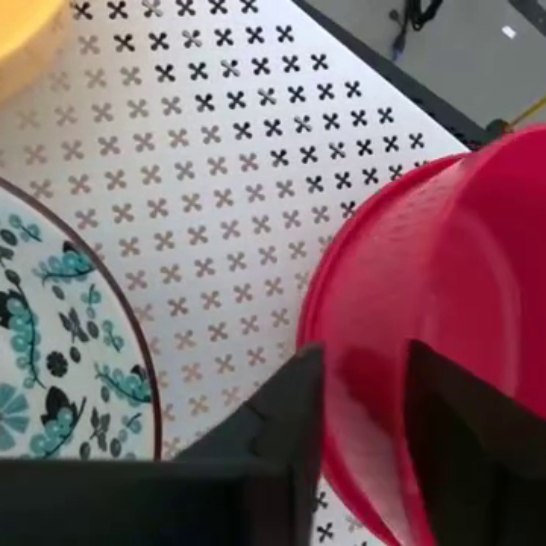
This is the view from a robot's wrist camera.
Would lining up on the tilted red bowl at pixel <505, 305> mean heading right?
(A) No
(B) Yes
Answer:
B
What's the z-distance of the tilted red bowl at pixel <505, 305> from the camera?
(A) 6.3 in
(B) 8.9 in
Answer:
A
